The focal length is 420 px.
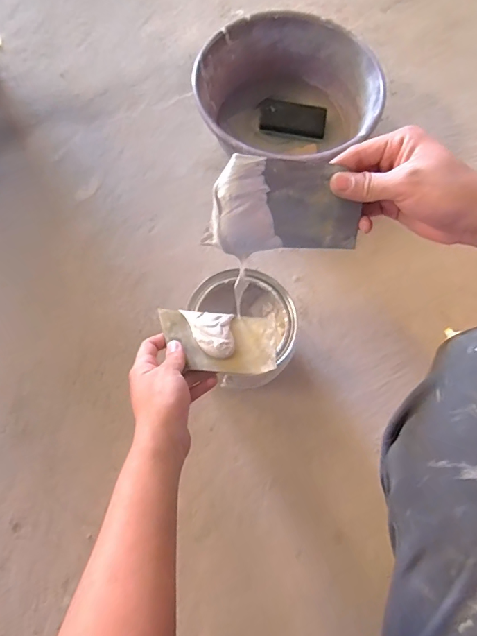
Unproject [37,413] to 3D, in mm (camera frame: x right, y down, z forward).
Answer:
(-323, 154, 704)

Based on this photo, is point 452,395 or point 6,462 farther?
point 6,462

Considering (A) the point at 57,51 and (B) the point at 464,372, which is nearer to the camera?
(B) the point at 464,372

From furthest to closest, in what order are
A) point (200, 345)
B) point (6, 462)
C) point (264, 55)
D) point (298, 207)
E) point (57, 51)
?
point (57, 51) → point (264, 55) → point (6, 462) → point (200, 345) → point (298, 207)

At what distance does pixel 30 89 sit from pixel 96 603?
99.4 cm

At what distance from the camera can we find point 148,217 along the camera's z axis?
2.716ft

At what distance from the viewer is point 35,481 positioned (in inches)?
26.67

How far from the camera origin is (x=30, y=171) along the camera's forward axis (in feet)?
2.75

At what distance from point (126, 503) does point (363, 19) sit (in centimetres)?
117.1

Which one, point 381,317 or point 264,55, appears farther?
point 264,55

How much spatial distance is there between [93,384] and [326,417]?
397 mm

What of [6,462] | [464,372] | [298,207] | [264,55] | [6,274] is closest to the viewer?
[464,372]

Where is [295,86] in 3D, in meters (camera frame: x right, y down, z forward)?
(0.125, -0.501, 0.897)

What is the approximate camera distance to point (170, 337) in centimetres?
50.7

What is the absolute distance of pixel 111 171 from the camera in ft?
2.79

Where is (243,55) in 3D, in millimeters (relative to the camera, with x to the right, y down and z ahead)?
(10, -536, 848)

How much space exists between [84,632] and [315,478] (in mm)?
472

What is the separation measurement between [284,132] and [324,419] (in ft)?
1.88

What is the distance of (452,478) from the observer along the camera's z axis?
1.024 feet

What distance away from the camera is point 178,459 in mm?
408

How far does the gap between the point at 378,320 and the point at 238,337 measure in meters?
0.37

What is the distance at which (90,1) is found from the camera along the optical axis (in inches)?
38.96

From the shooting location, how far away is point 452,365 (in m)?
0.33
